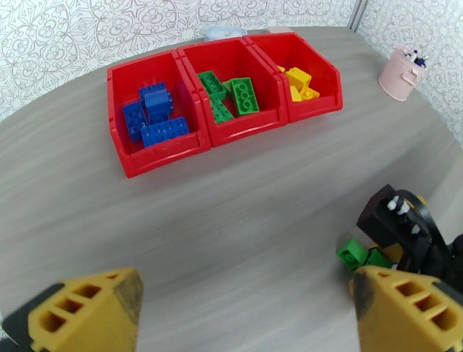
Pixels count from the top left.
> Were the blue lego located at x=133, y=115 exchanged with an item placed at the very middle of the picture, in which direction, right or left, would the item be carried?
Left
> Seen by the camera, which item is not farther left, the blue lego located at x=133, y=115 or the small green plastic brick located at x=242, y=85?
The small green plastic brick
